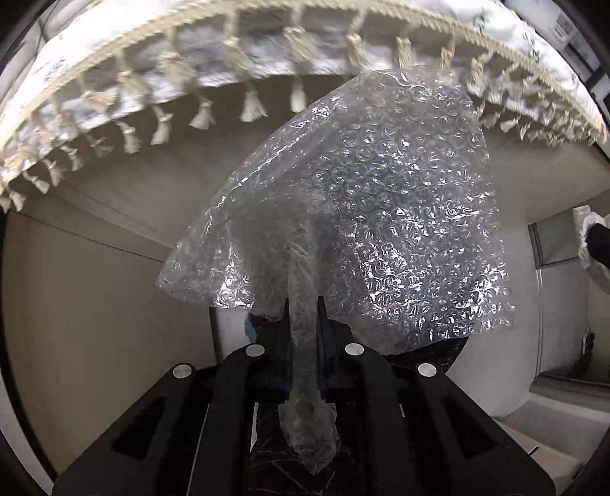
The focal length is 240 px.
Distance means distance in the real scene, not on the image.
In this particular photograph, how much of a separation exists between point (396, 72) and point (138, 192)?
289 millimetres

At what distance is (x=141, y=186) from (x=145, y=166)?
0.052 metres

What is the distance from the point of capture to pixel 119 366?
0.909 ft

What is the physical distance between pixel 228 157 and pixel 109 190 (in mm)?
163

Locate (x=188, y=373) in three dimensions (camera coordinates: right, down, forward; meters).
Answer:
(-0.037, 0.040, 0.062)

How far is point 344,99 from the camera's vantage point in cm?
10.0

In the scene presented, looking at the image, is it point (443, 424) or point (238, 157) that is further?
point (238, 157)

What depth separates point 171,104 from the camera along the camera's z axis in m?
0.107

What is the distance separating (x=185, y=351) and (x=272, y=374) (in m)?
0.607

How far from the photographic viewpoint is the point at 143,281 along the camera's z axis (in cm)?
40.6

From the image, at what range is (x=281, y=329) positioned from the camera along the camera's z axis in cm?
9.0

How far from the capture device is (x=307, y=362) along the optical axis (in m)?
0.096

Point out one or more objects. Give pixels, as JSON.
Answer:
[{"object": "bubble wrap", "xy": [381, 214]}]

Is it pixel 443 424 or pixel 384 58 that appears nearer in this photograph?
pixel 443 424

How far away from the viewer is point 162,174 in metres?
0.205

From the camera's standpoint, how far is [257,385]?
0.211 ft

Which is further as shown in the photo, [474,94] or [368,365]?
[474,94]

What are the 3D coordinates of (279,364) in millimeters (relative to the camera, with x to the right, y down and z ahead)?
(-8, 39, 74)
